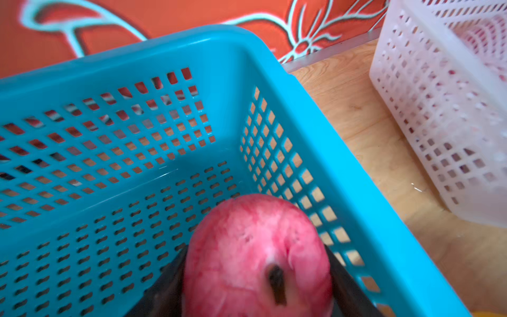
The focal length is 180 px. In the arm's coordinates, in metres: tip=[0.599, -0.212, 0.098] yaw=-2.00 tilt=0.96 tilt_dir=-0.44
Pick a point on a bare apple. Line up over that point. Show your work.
Bare apple: at (258, 246)
Spot straight below the gripper: (256, 253)
Offset right in the image ≈ 0.000 m
Offset up in the image ≈ 0.002 m
Image right, in the arm's axes = (cos(yaw), sin(yaw)) = (cos(-2.00), sin(-2.00)) = (-0.416, -0.909)
Image up, in the arm's axes = (-sin(yaw), cos(yaw)) = (0.909, -0.416)
Move = offset right * image right + offset up * image up = 0.000 * (-0.416, -0.909) + 0.002 * (0.909, -0.416) = (0.002, -0.001) m
Goal = tip + move = (0.599, -0.212) + (0.002, -0.001) = (0.601, -0.213) m
Length of the move = sqrt(0.002^2 + (-0.001)^2) = 0.002 m
Lined up to begin with (within 0.02 m)? 0.002 < 0.02, so yes
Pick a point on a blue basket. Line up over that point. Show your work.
Blue basket: at (164, 49)
Spot straight below the gripper: (256, 253)
Offset right in the image ≈ -0.059 m
Offset up in the image ≈ 0.107 m
Image right, in the arm's axes = (cos(yaw), sin(yaw)) = (cos(-2.00), sin(-2.00)) = (-0.416, -0.909)
Image up, in the arm's axes = (-sin(yaw), cos(yaw)) = (0.909, -0.416)
Move = offset right * image right + offset up * image up = -0.059 * (-0.416, -0.909) + 0.107 * (0.909, -0.416) = (0.122, 0.009) m
Goal = tip + move = (0.599, -0.212) + (0.122, 0.009) = (0.721, -0.203) m
Length of the move = sqrt(0.122^2 + 0.009^2) = 0.122 m
Lined up to begin with (within 0.02 m)? 0.122 >= 0.02, so no
